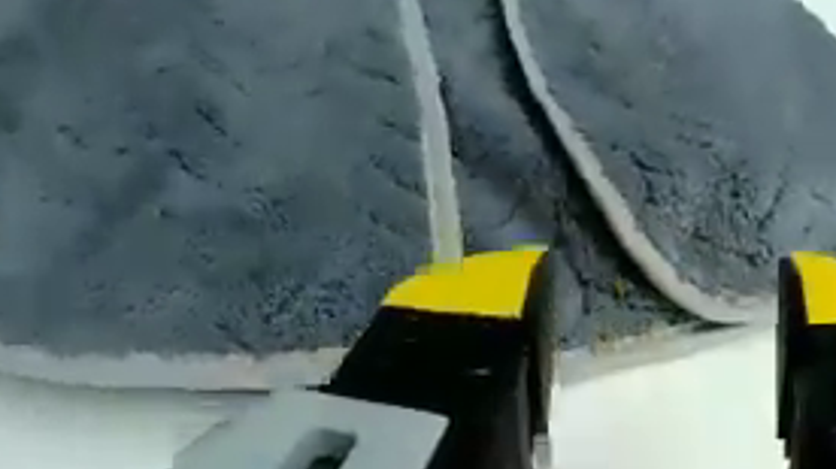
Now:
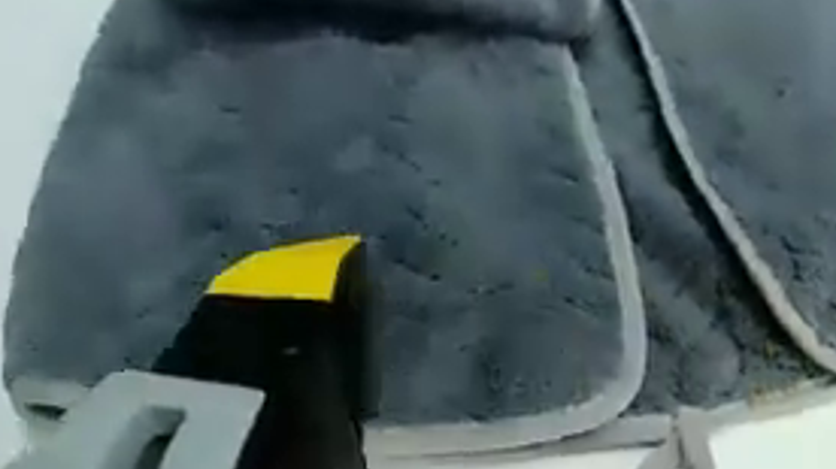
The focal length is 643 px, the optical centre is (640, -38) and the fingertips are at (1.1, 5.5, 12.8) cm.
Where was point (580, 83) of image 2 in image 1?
out of view
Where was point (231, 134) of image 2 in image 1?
[42, 30]
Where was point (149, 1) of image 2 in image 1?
out of view
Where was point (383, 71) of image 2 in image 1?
out of view
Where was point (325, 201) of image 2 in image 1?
[126, 101]
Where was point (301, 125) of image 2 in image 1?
[111, 21]
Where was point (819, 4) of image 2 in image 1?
out of view
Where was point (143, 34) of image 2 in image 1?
out of view
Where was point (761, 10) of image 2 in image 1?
out of view
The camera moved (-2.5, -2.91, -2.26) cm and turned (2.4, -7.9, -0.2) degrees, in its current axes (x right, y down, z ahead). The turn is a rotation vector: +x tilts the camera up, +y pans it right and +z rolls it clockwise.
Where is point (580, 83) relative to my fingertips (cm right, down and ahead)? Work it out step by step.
Match in image 1: out of view, so can't triangulate
Estimated depth ≈ 24.4 cm
Right of the camera = (x - centre x) * depth / focal length = (580 - 640) * 24.4 / 643 = -2.3 cm
Down from the camera = (y - centre y) * depth / focal length = (83 - (-38)) * 24.4 / 643 = 4.6 cm
Offset = (right, down, depth) - fingertips = (-2.3, 4.6, 24.4) - (1.1, 5.5, 12.8) = (-3.4, -0.9, 11.6) cm
Between the fingers? no
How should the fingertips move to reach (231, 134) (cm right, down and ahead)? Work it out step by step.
Match in image 1: (42, 30)
Lens distortion: too large to triangulate
Estimated depth ≈ 16.0 cm
Right of the camera ≈ -12.3 cm
Down from the camera ≈ 5.2 cm
Offset = (right, down, depth) - fingertips = (-12.3, 5.2, 16.0) - (1.1, 5.5, 12.8) = (-13.4, -0.3, 3.2) cm
Between the fingers? no
